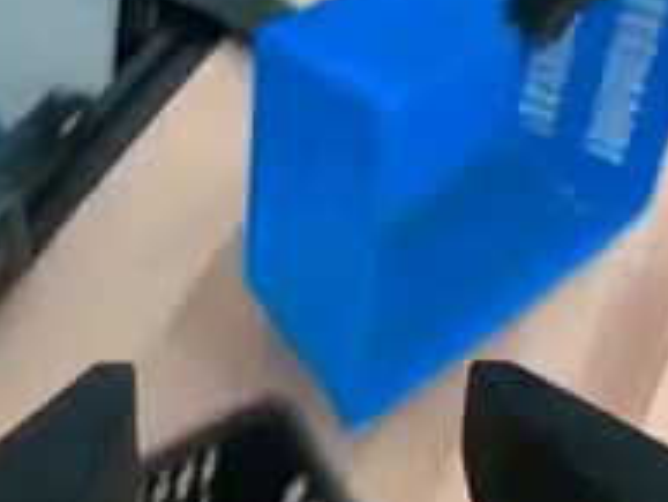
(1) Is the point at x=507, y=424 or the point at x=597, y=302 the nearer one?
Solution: point at x=507, y=424
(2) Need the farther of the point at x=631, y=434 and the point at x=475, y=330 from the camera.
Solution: point at x=475, y=330
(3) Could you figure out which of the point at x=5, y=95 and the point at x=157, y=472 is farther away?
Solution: point at x=5, y=95
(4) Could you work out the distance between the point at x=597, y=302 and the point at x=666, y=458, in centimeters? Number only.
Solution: 30.0
